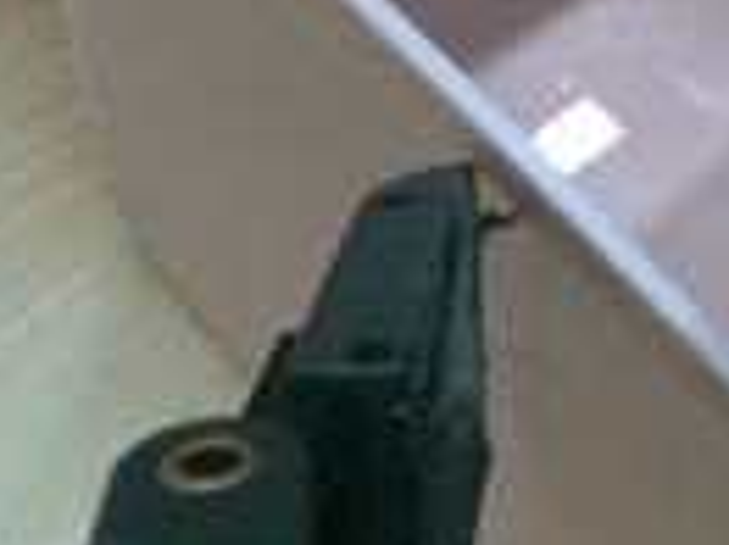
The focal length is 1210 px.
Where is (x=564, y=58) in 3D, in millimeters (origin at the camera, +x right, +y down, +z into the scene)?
(43, -46, 256)

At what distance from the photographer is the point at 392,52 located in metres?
0.101

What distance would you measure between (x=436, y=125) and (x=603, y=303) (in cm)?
2.1

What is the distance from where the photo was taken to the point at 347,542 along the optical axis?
0.245 feet

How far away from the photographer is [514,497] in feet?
0.519

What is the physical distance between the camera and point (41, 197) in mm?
239

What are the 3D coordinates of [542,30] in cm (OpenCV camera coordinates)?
(3.9, -5.3, 25.8)

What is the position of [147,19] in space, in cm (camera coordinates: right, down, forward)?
(-2.8, -3.3, 16.4)

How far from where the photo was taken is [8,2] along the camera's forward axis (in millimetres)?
258

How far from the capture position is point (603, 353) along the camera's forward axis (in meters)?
0.101

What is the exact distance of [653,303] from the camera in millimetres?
91

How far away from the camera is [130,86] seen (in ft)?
0.608

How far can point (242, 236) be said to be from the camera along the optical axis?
0.608 feet
